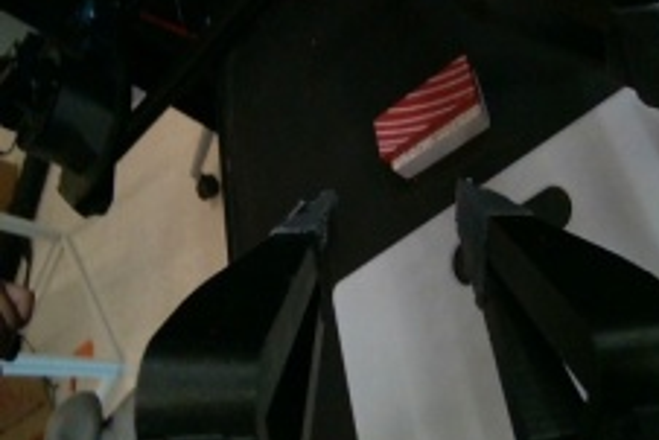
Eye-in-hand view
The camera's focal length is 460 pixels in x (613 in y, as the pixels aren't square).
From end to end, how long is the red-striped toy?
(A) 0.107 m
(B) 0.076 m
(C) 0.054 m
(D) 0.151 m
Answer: B
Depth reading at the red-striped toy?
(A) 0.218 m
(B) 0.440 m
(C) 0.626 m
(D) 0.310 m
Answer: D
